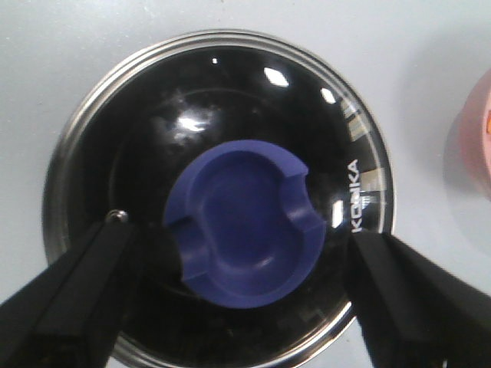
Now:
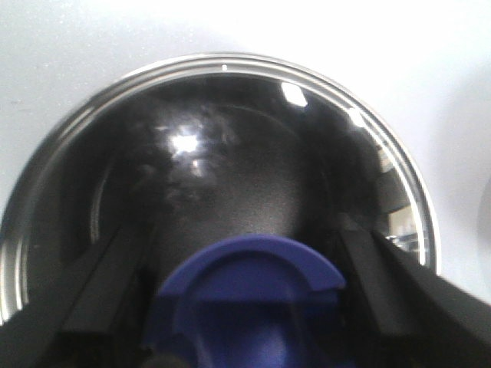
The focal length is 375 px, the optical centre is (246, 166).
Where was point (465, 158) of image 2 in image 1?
[422, 113]
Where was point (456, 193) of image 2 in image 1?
[420, 144]
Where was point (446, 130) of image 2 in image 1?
[402, 91]
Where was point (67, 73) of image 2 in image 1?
[78, 76]
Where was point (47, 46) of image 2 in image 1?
[61, 55]
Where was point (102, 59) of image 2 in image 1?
[106, 61]
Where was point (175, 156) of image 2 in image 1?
[175, 133]
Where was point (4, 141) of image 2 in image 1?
[32, 137]
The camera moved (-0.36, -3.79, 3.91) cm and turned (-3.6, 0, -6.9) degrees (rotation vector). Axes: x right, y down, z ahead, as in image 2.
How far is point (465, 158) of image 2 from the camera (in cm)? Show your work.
Same point in image 1: (422, 113)
Lens distortion: small
With the camera's turn undone = (422, 113) rotated by (3.6, 0, 6.9) degrees = (430, 111)
Parallax in y = 111 - 158 = -47 px
Pixels from centre = 111 - 166 = -55 px
Depth = (focal length * move down - pixels from centre * move ahead) / parallax = (375 * (-3.79) - (-55) * 3.91) / (-47) = (-1421.25 - (-215.05)) / (-47) = -1206.2 / (-47) = 25.7 cm
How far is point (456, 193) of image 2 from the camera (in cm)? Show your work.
Same point in image 1: (420, 144)
Lens distortion: small
With the camera's turn undone = (420, 144) rotated by (3.6, 0, 6.9) degrees = (423, 142)
Parallax in y = 142 - 193 = -51 px
Pixels from centre = 142 - 166 = -24 px
Depth = (focal length * move down - pixels from centre * move ahead) / parallax = (375 * (-3.79) - (-24) * 3.91) / (-51) = (-1421.25 - (-93.84)) / (-51) = -1327.41 / (-51) = 26.0 cm
